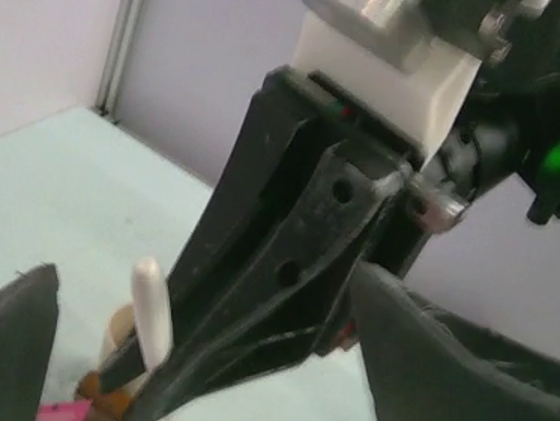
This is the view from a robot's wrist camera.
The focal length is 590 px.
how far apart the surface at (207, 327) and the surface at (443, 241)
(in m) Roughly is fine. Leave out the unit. 0.74
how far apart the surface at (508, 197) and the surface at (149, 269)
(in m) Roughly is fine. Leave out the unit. 0.74
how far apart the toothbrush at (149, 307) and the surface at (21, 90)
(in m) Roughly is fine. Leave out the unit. 0.73
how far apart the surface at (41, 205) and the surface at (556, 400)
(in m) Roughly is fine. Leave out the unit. 0.75
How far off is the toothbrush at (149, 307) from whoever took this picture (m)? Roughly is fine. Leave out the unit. 0.19
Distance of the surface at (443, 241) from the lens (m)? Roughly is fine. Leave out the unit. 0.90
